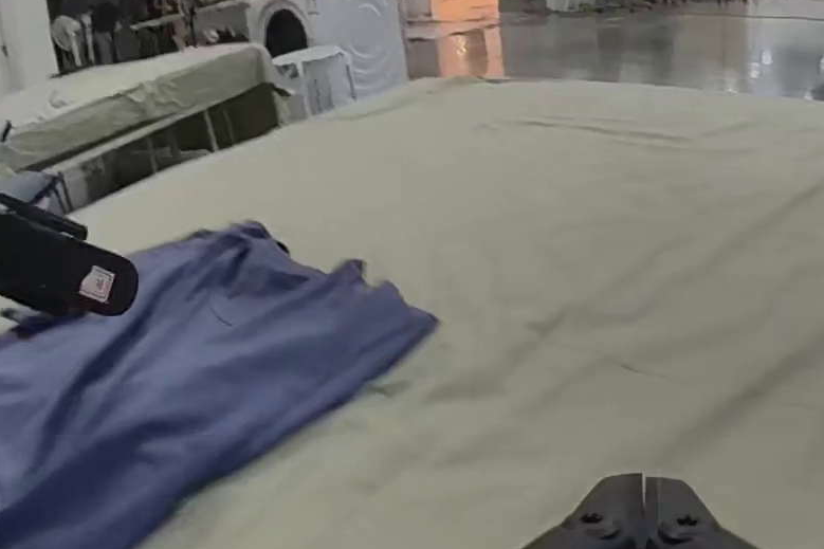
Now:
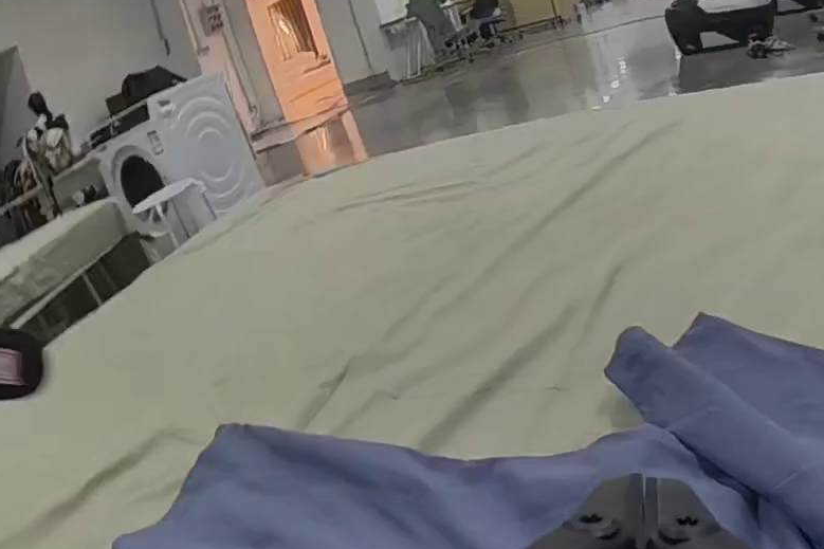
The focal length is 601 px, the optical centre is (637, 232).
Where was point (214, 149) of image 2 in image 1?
[367, 25]
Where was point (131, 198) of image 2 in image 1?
[272, 49]
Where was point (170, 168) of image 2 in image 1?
[319, 31]
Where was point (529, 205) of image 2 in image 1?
[759, 185]
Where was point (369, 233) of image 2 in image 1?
[566, 161]
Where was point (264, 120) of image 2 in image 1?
[412, 11]
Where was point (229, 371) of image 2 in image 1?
[394, 272]
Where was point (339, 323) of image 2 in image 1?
[540, 255]
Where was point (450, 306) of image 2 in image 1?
[685, 275]
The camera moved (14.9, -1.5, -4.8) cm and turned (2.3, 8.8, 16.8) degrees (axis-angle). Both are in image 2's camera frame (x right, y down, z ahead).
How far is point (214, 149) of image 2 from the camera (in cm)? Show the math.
In image 1: (367, 25)
Lens distortion: too large to triangulate
Estimated depth ≈ 244.2 cm
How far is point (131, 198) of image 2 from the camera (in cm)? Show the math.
In image 1: (272, 49)
Lens distortion: too large to triangulate
Estimated depth ≈ 222.7 cm
